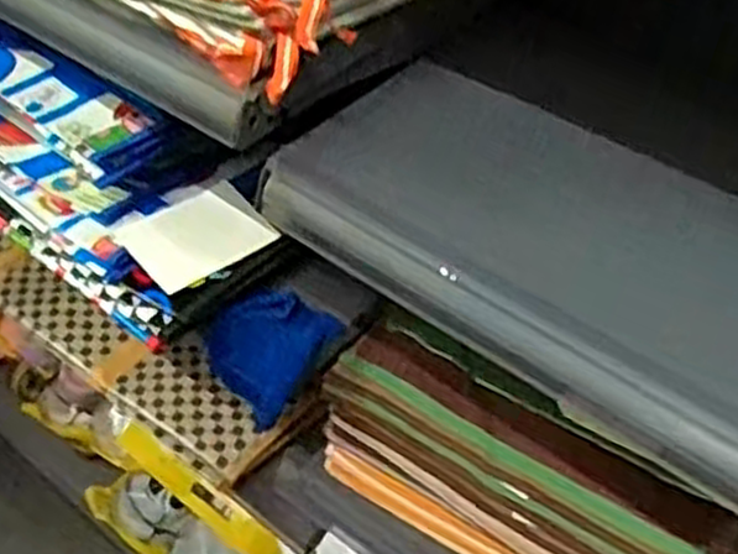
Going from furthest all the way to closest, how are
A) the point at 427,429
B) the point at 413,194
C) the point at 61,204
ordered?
the point at 61,204, the point at 427,429, the point at 413,194

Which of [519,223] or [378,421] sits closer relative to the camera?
[519,223]

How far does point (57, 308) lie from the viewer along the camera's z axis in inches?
45.30

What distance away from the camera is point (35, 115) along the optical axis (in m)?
0.770

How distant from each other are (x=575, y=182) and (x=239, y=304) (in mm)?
301

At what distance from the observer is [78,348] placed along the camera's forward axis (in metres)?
1.107

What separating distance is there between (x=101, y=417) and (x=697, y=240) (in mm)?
1028

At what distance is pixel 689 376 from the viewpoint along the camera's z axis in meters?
0.592

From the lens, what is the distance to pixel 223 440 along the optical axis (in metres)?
1.004

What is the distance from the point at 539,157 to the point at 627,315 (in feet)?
0.408

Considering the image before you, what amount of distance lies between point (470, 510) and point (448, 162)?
0.950 feet

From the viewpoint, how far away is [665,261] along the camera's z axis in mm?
618

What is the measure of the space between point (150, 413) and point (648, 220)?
2.045 ft

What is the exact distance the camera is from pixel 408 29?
723mm

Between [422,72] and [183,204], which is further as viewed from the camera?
[183,204]

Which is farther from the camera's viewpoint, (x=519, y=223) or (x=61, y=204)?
(x=61, y=204)

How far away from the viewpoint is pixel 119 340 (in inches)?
43.34

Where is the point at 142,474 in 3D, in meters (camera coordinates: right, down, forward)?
(-0.316, 0.276, 1.291)

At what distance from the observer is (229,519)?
4.018 ft

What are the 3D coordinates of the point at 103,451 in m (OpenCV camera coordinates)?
(-0.410, 0.270, 1.423)

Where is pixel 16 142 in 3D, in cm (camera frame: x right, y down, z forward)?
(-36.1, -13.8, 94.3)

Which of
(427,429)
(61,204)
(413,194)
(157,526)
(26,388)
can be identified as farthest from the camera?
(26,388)

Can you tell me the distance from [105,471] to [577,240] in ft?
3.390
